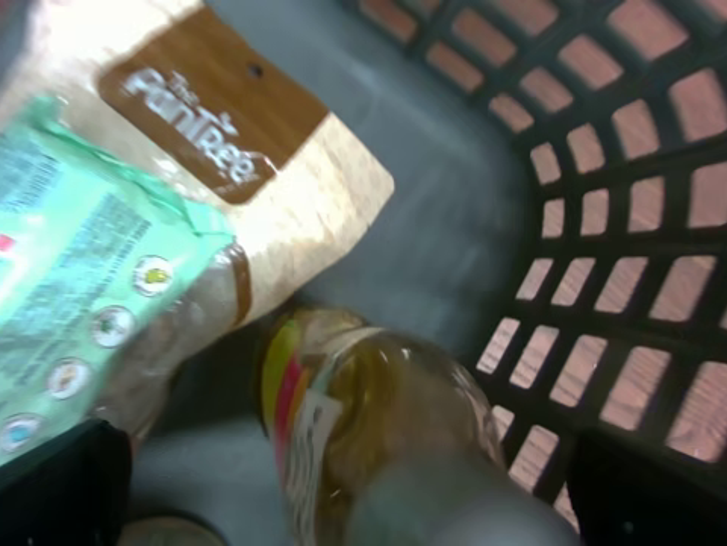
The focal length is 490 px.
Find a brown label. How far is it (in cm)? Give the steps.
Location: (209, 99)
Edges: (145, 45), (285, 162)
Apparent size = sqrt((285 - 145)^2 + (162 - 45)^2) = 182 px
True size: about 6.7 cm
Depth = focal length * true size / apparent size = 490 * 6.7 / 182 = 18.0 cm
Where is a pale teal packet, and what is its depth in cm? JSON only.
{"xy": [61, 247], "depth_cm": 14.9}
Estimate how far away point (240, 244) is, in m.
0.18
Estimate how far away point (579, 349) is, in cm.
17.3
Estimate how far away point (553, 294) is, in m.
0.20
